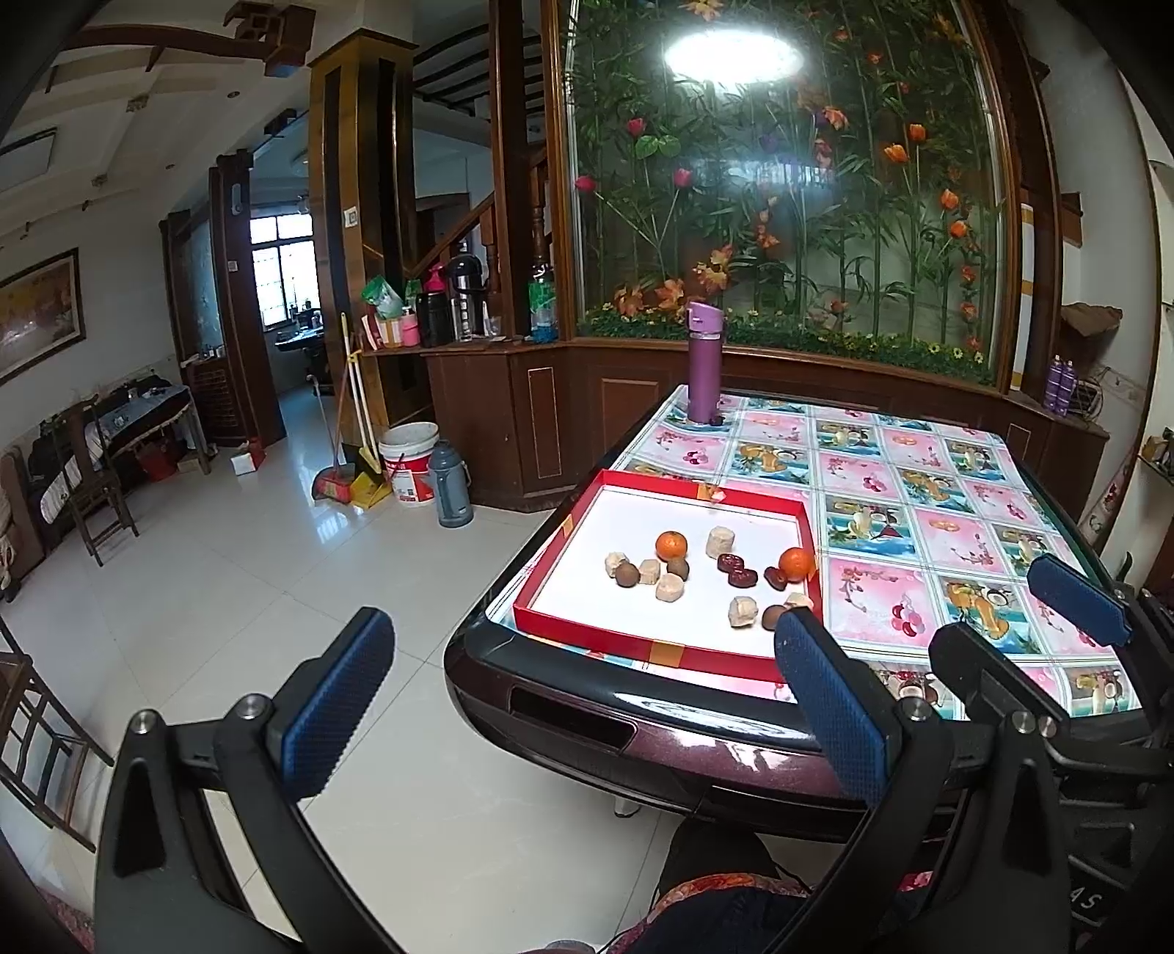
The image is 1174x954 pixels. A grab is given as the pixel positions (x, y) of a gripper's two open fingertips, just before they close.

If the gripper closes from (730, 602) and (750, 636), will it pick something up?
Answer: Yes

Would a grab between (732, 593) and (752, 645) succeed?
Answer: Yes

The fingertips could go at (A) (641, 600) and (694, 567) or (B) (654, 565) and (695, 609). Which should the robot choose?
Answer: A

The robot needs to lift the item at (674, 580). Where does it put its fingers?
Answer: [[646, 595], [696, 575]]

